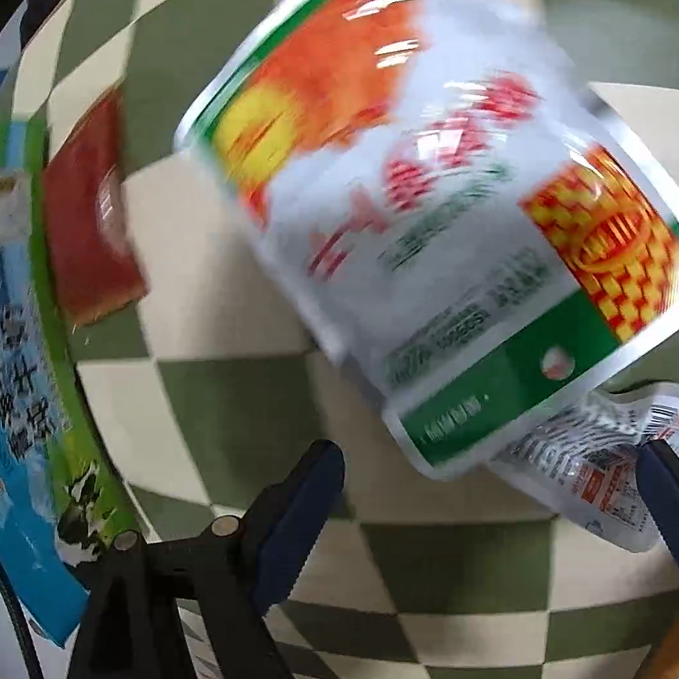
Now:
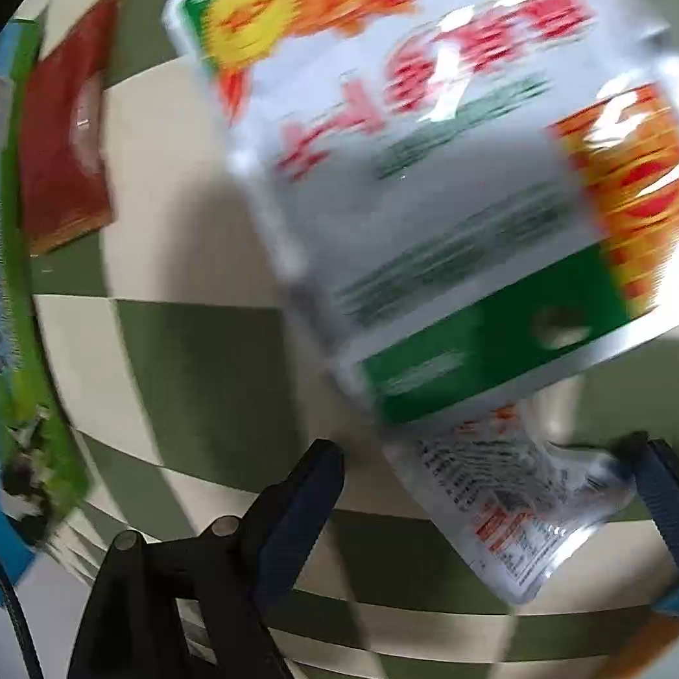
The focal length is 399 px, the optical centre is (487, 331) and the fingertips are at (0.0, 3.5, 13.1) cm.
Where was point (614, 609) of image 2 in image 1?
[647, 592]
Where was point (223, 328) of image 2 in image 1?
[261, 377]
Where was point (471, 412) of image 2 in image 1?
[505, 441]
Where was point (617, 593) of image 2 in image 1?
[647, 577]
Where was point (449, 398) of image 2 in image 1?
[481, 434]
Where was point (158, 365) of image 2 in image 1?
[202, 415]
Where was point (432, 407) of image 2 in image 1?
[467, 443]
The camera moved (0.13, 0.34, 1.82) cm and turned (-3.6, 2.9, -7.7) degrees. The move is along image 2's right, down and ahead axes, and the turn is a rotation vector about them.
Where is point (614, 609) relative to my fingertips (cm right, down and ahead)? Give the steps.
In image 1: (647, 592)
Lens distortion: too large to triangulate
Estimated depth ≈ 18.0 cm
Right of the camera ≈ 7.3 cm
Down from the camera ≈ 16.0 cm
From the fingertips = (right, down, depth) - fingertips = (7.3, 16.0, 18.0) - (0.0, 3.5, 13.1) = (7.3, 12.5, 4.9) cm
Between the fingers? no
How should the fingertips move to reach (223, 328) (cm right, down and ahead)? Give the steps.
In image 1: (261, 377)
Lens distortion: too large to triangulate
Estimated depth ≈ 11.3 cm
Right of the camera ≈ -8.9 cm
Down from the camera ≈ -0.1 cm
From the fingertips = (right, down, depth) - fingertips = (-8.9, -0.1, 11.3) - (0.0, 3.5, 13.1) = (-8.9, -3.6, -1.8) cm
Between the fingers? no
